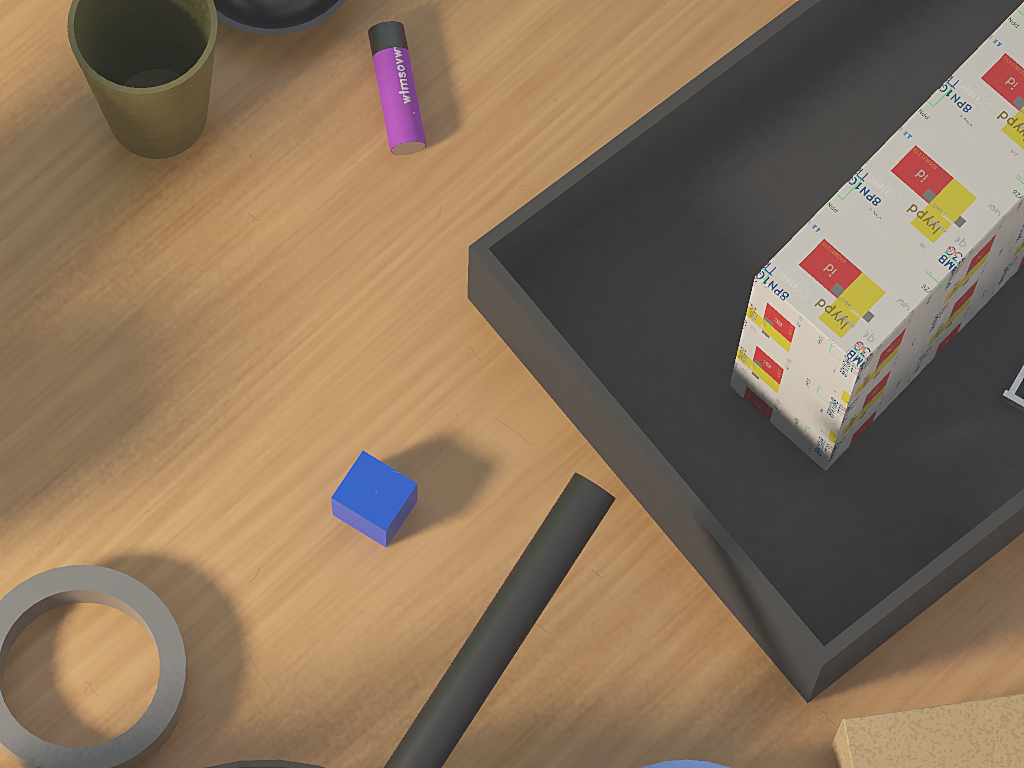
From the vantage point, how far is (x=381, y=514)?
1910mm

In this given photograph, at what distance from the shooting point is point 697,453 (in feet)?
6.40

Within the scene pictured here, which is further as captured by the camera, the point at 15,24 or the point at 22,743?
the point at 15,24

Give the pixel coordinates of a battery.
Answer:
(397, 88)

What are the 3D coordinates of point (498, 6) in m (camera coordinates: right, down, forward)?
(-0.007, -0.190, 2.023)

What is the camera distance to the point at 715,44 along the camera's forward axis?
6.625 ft

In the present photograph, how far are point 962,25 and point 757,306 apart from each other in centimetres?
26.1

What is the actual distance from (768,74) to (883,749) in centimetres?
35.2

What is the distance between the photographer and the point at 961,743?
1.86 m

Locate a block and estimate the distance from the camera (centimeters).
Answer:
[374, 499], 191.3 centimeters

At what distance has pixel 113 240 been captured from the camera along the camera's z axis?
198.1 centimetres

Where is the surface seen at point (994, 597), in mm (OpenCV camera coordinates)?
(232, 102, 1935)

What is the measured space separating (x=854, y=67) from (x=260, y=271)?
31.4 centimetres

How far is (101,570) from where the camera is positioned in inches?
75.02

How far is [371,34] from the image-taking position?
200.2cm

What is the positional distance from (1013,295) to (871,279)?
0.19 m

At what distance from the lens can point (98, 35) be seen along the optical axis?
1942 millimetres

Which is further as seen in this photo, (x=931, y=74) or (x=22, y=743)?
(x=931, y=74)
